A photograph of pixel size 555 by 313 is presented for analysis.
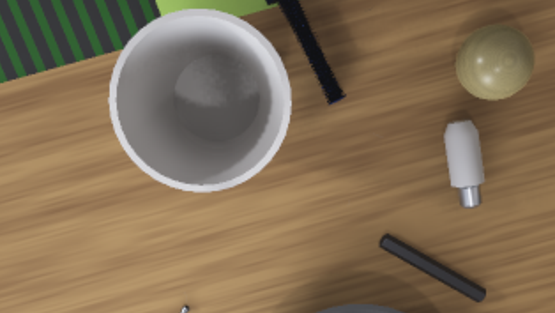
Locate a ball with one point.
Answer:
(495,62)

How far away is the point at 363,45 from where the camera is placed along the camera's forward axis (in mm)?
330

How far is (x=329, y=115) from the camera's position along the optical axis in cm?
33.4

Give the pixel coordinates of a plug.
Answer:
(465, 161)

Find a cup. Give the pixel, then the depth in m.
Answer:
(200, 99), 0.328 m

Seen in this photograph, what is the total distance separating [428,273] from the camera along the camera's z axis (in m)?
0.339

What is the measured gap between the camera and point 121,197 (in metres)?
0.338

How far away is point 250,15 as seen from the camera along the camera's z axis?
1.071 ft

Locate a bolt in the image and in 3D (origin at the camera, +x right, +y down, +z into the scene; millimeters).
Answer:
[303,30], at (14, -68, 316)
